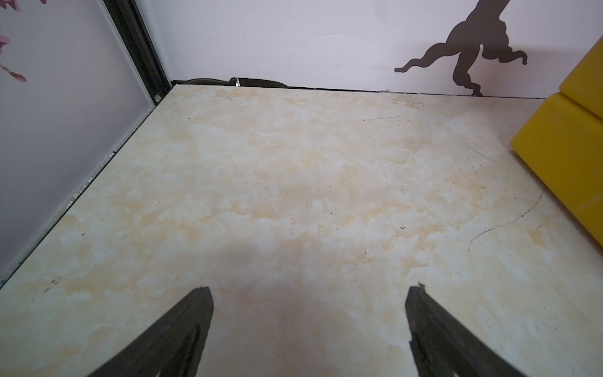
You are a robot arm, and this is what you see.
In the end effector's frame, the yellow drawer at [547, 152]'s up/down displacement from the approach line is 5 mm up.
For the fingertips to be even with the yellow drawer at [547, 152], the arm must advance 169 mm.
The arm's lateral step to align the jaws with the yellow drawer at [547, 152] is 282 mm to the right.
